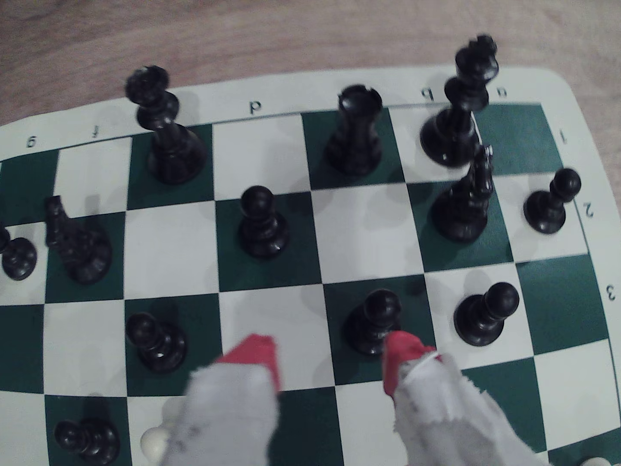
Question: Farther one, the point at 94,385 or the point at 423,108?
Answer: the point at 423,108

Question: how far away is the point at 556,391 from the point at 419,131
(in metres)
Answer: ~0.120m

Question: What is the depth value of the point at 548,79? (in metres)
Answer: ~0.230m

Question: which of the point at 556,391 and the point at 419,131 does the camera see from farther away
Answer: the point at 419,131

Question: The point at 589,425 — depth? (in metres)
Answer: ~0.166m

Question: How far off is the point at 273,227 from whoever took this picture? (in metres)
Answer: ~0.187m

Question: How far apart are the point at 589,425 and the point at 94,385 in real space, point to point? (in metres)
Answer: ~0.187m

